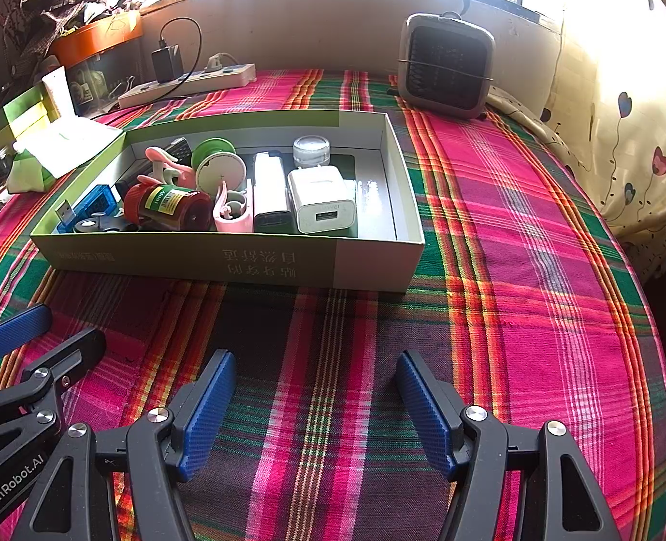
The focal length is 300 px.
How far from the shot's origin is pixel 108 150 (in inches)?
7.57

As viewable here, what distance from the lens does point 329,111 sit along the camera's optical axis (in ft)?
0.698

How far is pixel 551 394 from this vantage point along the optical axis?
0.111 meters

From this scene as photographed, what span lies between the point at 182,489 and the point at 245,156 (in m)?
0.234

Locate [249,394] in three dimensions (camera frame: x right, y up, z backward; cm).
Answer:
(-3.4, -5.2, -11.3)

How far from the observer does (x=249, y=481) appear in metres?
0.089

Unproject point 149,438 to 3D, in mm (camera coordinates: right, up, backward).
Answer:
(-46, -43, -56)

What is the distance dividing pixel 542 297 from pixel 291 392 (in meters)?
0.154

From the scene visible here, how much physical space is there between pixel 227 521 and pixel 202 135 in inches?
10.71

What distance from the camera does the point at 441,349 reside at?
12.9 centimetres

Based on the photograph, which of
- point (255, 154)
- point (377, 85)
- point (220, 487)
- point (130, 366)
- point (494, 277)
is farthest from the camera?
point (377, 85)

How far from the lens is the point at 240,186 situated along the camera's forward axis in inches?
7.59

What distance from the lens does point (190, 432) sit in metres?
0.064

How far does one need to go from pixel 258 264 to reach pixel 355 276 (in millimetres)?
45

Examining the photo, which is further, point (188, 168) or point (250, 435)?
point (188, 168)

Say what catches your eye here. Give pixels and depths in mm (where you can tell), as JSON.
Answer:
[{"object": "small grey heater", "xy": [446, 67], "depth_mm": 281}, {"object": "white charger", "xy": [323, 199], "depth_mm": 158}, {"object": "curtain", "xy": [629, 115]}, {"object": "red bottle", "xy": [168, 204], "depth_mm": 140}, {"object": "green spool", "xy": [218, 163], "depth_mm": 170}, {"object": "pink clip", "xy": [233, 211], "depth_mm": 166}]

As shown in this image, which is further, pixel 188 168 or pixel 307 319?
pixel 188 168

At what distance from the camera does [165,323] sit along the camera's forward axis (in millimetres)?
131
